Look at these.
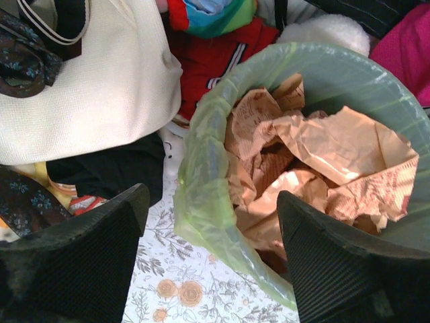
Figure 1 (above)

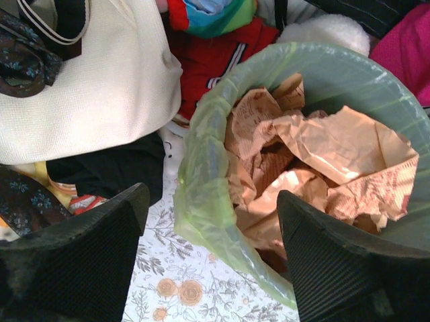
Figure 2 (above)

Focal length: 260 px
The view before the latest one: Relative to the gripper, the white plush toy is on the right.
